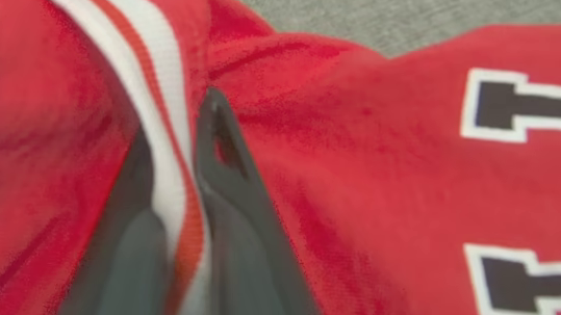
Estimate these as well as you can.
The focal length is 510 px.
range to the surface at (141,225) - 7 centimetres
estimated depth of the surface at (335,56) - 11 centimetres
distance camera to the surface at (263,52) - 11 centimetres
